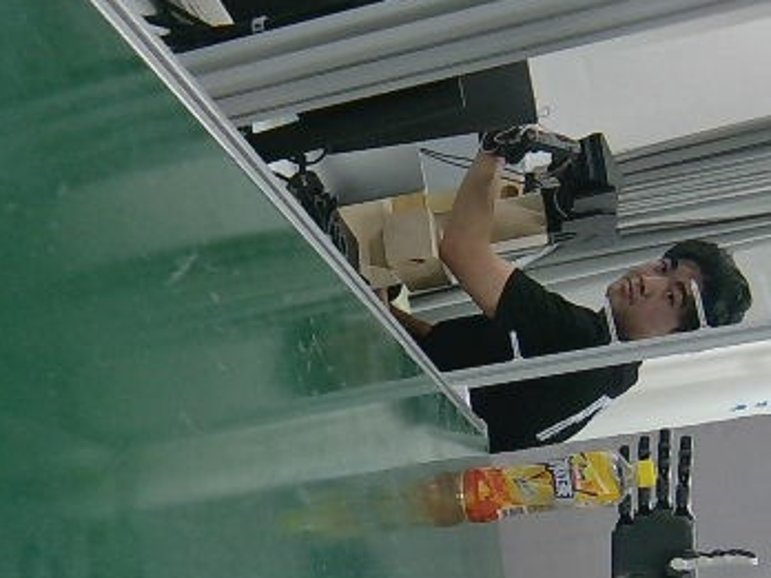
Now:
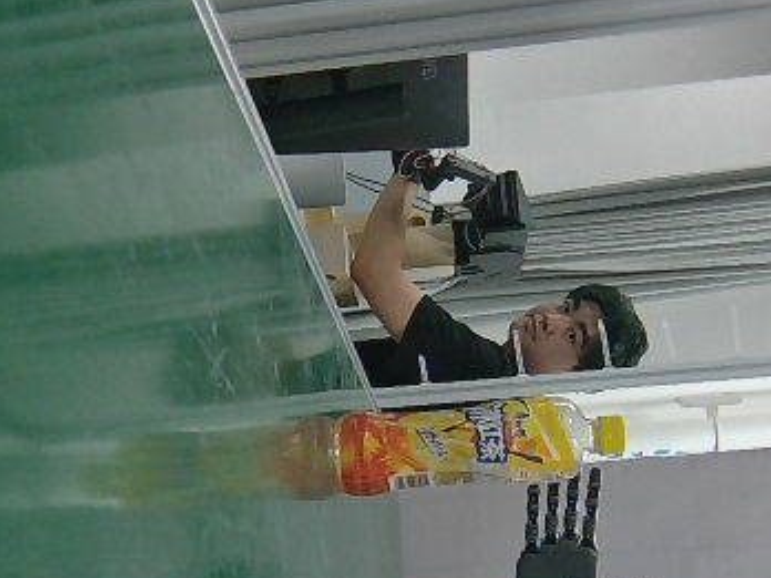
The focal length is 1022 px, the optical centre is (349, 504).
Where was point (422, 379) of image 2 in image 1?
[513, 355]
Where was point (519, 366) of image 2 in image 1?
[613, 334]
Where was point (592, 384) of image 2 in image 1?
[690, 345]
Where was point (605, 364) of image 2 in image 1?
[702, 324]
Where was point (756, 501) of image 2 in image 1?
out of view
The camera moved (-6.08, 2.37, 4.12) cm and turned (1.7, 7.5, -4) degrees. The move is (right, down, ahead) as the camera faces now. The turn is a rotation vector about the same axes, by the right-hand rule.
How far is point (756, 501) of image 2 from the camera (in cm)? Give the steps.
In image 1: out of view, so can't triangulate
Depth by eye: about 172.5 cm
